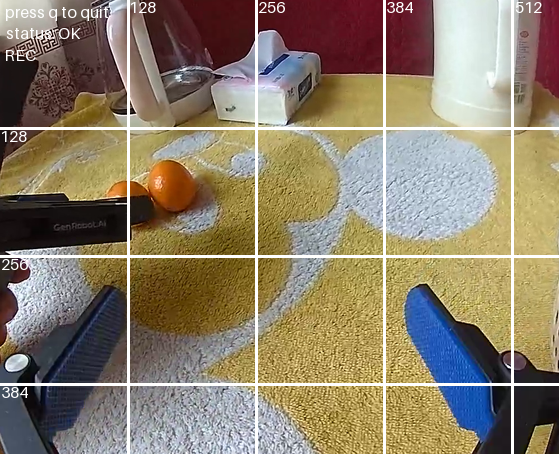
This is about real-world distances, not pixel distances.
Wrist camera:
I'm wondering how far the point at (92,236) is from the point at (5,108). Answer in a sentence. From the point at (5,108) to the point at (92,236) it is 8.2 cm.
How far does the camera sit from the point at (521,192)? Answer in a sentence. In camera coordinates, the point at (521,192) has a depth of 23.0 cm.
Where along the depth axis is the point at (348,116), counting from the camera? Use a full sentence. The camera's distance to the point at (348,116) comes out to 36.8 cm.
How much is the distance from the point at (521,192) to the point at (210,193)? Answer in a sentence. The segment joining the point at (521,192) and the point at (210,193) has a length of 25.7 cm.
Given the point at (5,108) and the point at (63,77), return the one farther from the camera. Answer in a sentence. Checking the point at (5,108) against the point at (63,77), the farther from the camera turns out to be the point at (63,77).
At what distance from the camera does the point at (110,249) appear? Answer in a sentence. The point at (110,249) appears at a camera distance of 25.1 cm.
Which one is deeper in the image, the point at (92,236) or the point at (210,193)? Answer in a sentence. Depth comparison of the point at (210,193) and the point at (92,236): the farther is the point at (210,193).
